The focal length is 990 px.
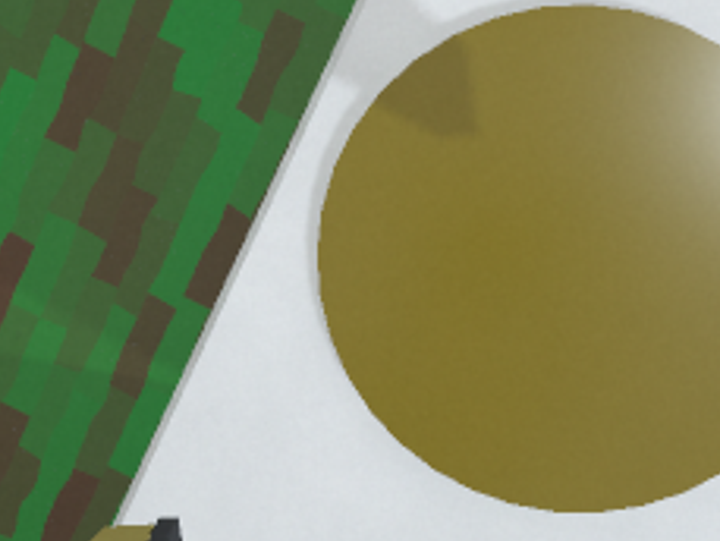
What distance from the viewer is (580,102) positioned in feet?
0.556

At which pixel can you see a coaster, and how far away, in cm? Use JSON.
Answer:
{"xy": [580, 259], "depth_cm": 17.6}

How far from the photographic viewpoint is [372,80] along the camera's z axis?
180 millimetres

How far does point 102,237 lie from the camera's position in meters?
1.048

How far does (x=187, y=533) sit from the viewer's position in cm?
20.9

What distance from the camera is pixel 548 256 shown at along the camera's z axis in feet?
0.580
